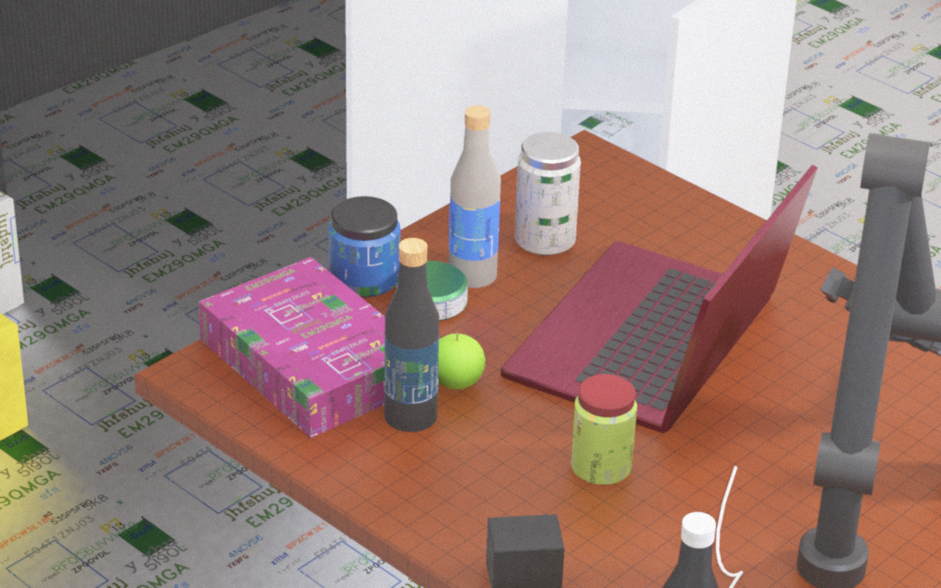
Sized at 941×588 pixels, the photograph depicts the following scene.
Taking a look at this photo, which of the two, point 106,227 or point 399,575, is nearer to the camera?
point 399,575

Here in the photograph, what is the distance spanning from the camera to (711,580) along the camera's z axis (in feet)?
7.082

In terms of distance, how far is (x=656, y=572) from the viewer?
7.931ft

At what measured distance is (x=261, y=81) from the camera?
4.826 metres

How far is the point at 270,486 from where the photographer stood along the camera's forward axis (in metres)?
3.765

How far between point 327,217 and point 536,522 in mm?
2096

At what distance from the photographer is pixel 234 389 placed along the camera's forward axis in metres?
2.654

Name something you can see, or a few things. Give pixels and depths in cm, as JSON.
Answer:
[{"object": "box", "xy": [301, 344], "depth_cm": 263.4}, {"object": "laptop", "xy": [656, 320], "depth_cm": 276.4}]

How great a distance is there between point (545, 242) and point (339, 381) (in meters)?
0.412

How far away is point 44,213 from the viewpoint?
440.1cm

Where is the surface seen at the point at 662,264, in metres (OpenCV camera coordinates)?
(0.236, -0.037, 2.862)

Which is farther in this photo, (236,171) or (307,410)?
(236,171)

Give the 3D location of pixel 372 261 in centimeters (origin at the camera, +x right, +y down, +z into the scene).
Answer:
(-11.7, -3.9, 277.3)

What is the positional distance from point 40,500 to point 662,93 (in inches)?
46.50

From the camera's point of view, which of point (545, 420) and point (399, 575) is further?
point (399, 575)

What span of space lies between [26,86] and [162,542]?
55.49 inches

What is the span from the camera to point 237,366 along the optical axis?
267.2 centimetres

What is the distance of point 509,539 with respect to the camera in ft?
7.741
